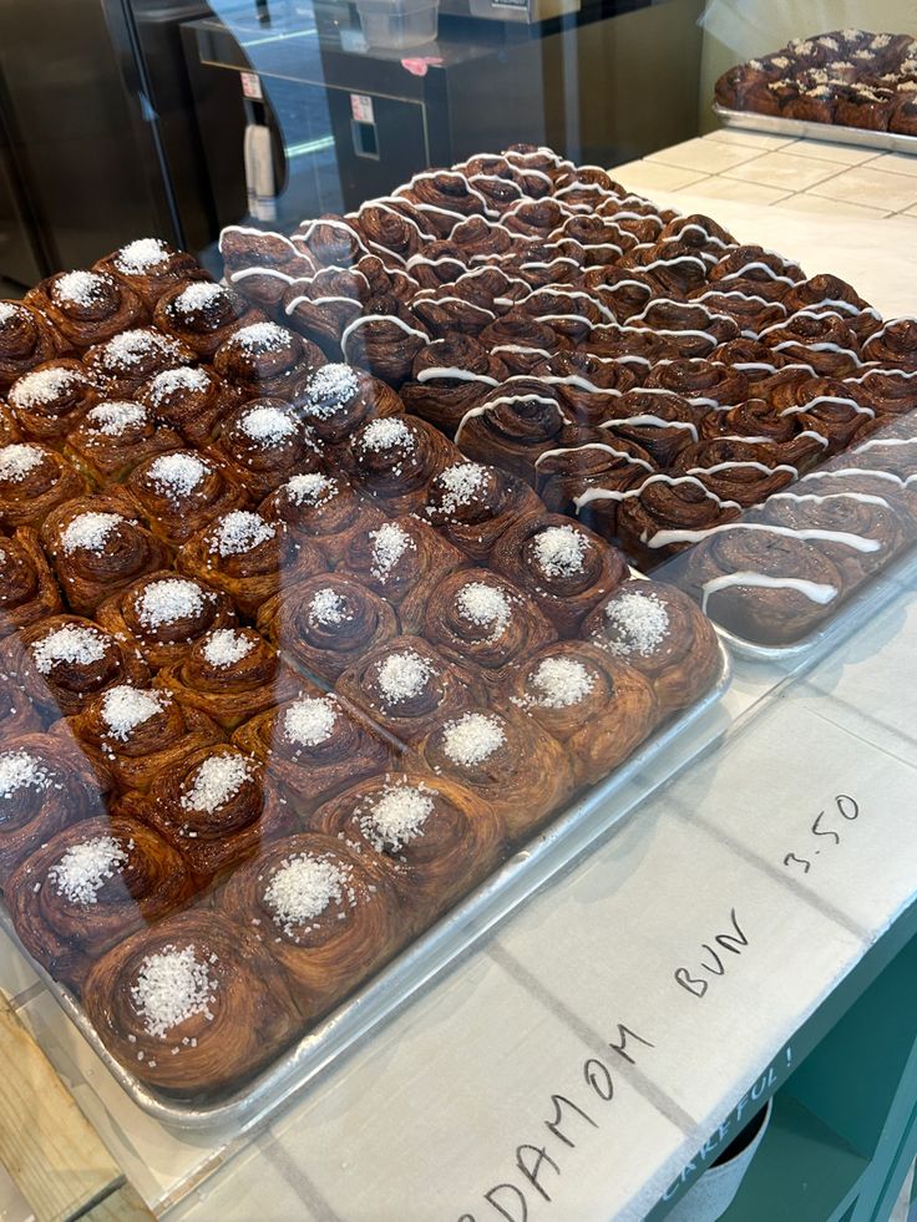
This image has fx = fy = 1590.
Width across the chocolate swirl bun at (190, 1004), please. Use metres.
Around 0.085 m
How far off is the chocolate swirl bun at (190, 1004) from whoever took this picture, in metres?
Around 0.614 m
